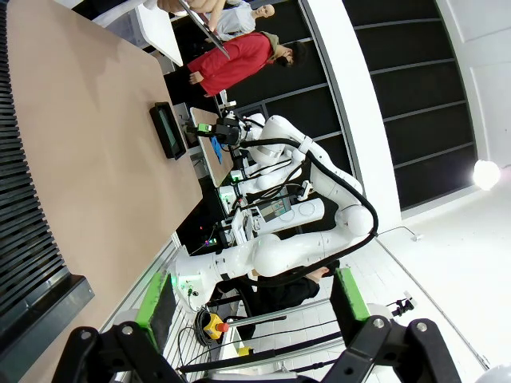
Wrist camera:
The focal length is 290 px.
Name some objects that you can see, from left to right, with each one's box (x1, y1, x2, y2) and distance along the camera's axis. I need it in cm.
1. black ribbed metal object: [0, 1, 93, 381], 23.8 cm
2. black tray: [149, 102, 186, 160], 88.9 cm
3. blue cloth: [211, 137, 222, 164], 226.7 cm
4. round ceiling light: [473, 160, 501, 191], 229.8 cm

